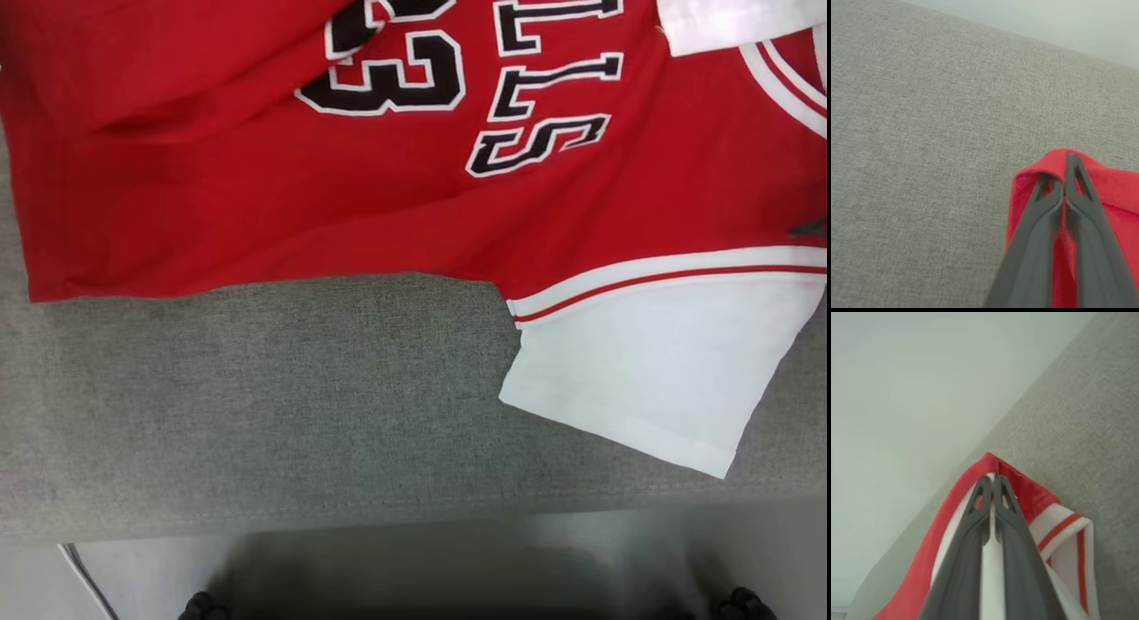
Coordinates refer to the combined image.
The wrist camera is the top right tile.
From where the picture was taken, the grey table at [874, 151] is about 5.9 inches away.
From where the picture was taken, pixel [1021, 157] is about 5.9 inches away.
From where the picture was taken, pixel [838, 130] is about 6.1 inches away.
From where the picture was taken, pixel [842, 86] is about 6.6 inches away.
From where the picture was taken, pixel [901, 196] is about 5.4 inches away.
